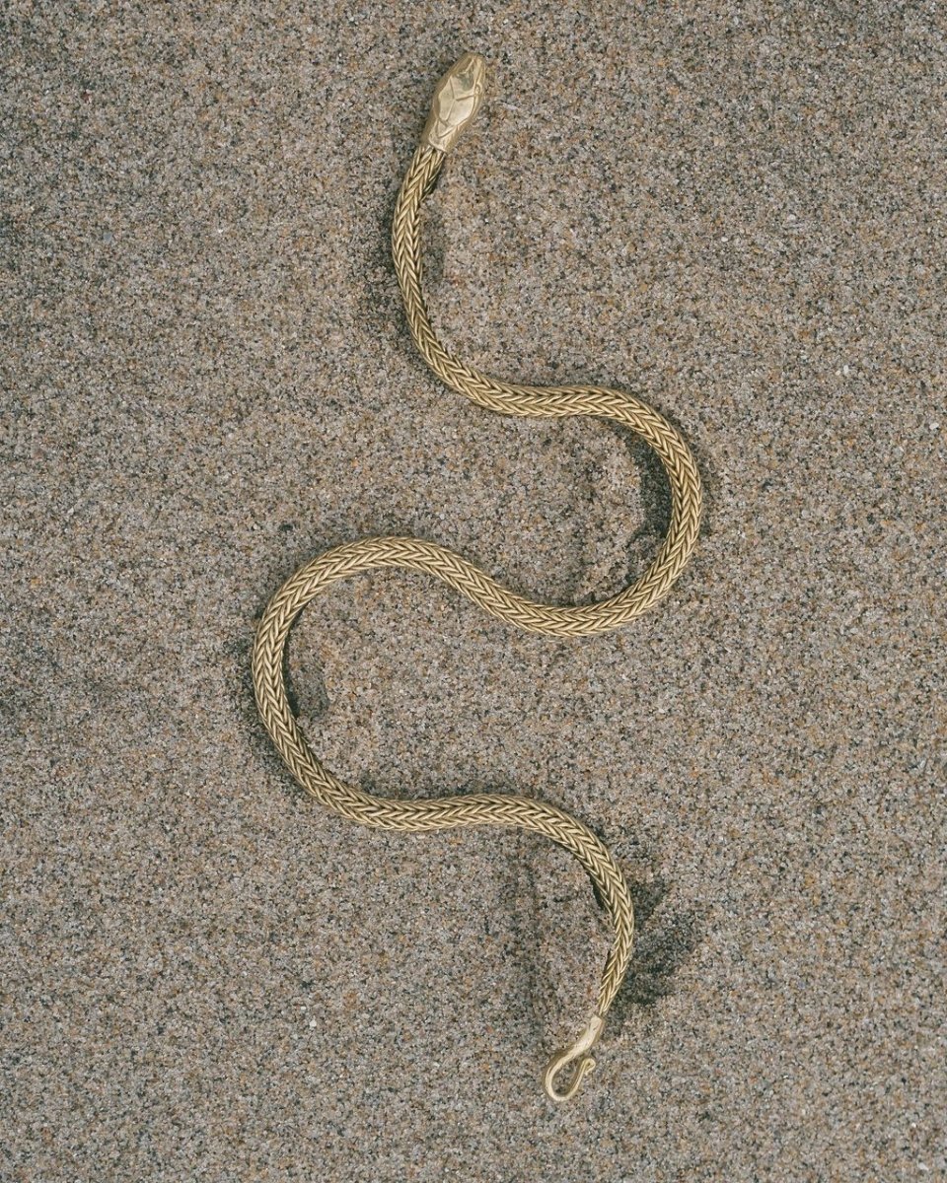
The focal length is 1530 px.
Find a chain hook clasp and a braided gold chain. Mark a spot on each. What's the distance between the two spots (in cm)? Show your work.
Chain hook clasp: pixel (569, 1058), depth ≈ 16.0 cm
Braided gold chain: pixel (480, 587), depth ≈ 16.1 cm
Gap in the image plane ≈ 5.0 cm
Depth gap = 16.1 - 16.0 = 0.1 cm
Straight-line distance = √(gap in the image plane² + depth gap²) = √(5.0² + 0.1²) = 5.0 cm
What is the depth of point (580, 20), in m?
0.162
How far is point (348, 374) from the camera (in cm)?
16.3
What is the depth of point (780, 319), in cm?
16.4
